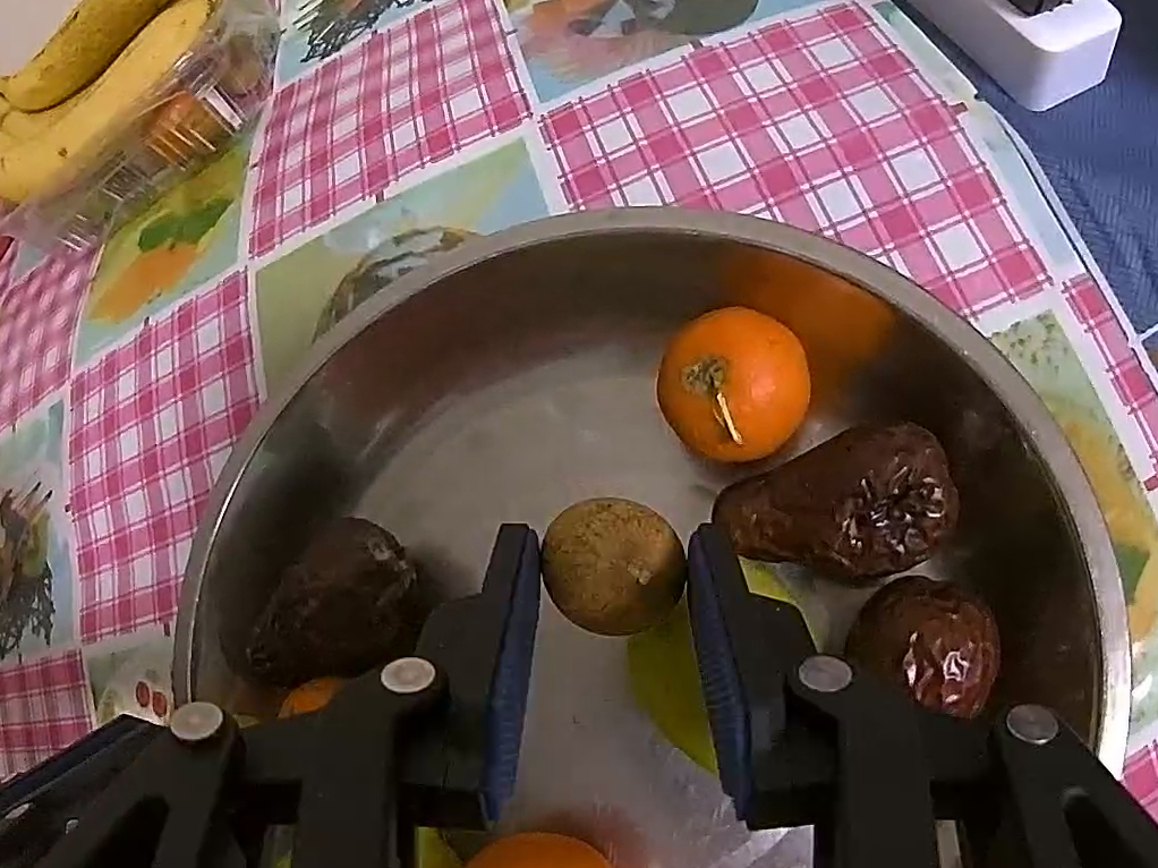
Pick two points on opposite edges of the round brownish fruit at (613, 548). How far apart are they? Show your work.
Real span ≈ 2.5 cm
Opposite edges: (613, 496), (613, 637)
Span in pixels = 637 − 496 = 141 px
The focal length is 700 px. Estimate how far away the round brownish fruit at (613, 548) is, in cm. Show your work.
Depth = focal length × real span ÷ span in pixels = 700 × 2.5 ÷ 141 = 12.4 cm
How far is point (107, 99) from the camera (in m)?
0.250
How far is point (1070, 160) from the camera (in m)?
0.177
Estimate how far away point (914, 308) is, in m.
0.144
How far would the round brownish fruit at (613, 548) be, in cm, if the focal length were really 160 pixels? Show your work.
Depth = focal length × real span ÷ span in pixels = 160 × 2.5 ÷ 141 = 2.8 cm
